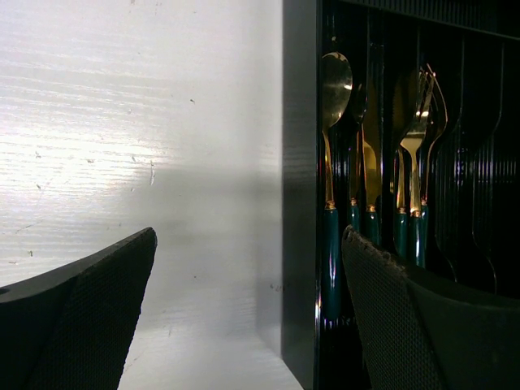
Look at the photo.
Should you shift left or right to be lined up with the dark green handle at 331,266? right
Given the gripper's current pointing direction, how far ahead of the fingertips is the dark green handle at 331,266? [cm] 2.2 centimetres
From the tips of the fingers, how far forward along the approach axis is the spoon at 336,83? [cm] 10.4 centimetres
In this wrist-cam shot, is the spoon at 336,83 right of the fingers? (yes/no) yes
